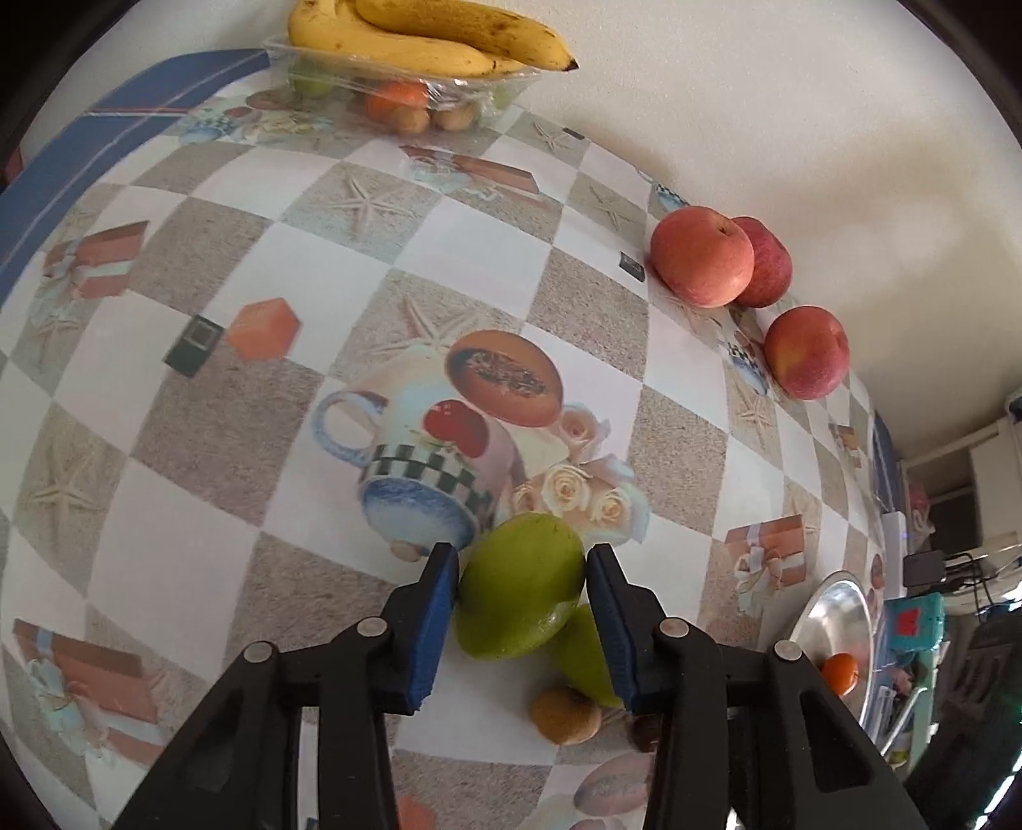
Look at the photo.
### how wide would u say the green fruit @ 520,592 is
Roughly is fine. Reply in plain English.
A gripper closing on the green fruit @ 520,592 needs an opening of about 4 cm.

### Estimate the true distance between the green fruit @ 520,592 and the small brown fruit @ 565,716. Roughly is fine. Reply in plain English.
In the real scene, the green fruit @ 520,592 and the small brown fruit @ 565,716 are separated by 6 cm, point to point.

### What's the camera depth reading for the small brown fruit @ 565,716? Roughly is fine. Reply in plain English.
The distance between the lens and the small brown fruit @ 565,716 is 12 cm.

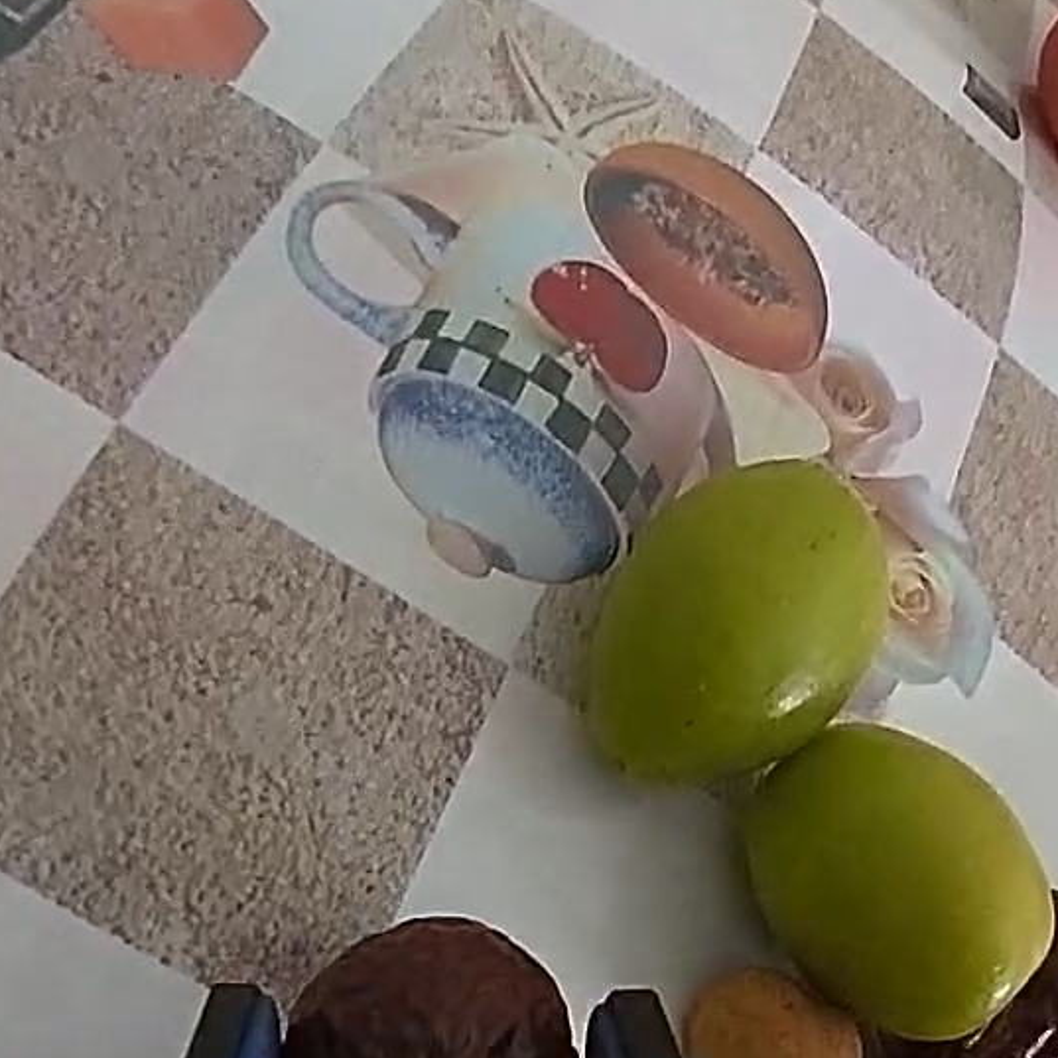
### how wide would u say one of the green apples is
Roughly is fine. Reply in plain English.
A gripper closing on one of the green apples needs an opening of about 4 cm.

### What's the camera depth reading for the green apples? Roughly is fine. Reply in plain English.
The distance between the lens and the green apples is 16 cm.

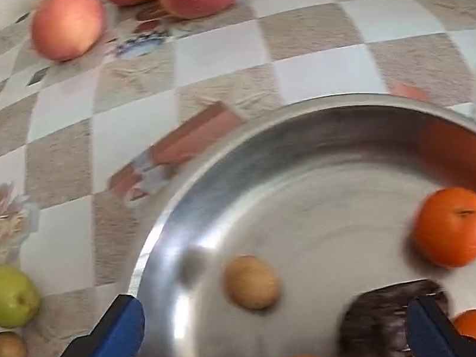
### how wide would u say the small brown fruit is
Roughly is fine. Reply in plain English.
A gripper closing on the small brown fruit needs an opening of about 3 cm.

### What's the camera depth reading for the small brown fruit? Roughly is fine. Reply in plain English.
The distance between the lens and the small brown fruit is 16 cm.

